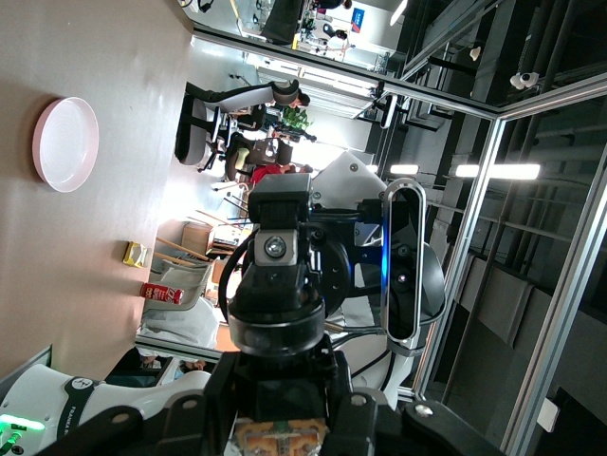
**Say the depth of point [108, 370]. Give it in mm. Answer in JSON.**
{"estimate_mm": 1215}

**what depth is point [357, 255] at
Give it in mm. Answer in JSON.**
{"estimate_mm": 244}

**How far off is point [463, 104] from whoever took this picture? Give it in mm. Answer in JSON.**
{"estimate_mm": 1299}

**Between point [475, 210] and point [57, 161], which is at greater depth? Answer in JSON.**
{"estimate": "point [475, 210]"}

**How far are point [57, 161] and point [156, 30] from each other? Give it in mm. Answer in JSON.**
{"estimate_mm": 538}

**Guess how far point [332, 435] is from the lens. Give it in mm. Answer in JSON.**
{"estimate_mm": 92}

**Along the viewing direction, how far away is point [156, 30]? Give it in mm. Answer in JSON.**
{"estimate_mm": 1012}

